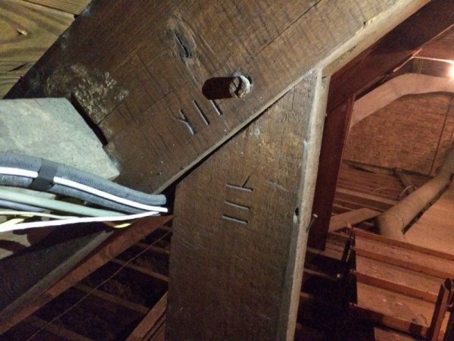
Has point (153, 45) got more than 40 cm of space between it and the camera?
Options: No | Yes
Yes
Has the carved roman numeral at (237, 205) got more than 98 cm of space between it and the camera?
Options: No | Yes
No
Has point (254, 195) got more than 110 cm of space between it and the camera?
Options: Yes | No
No
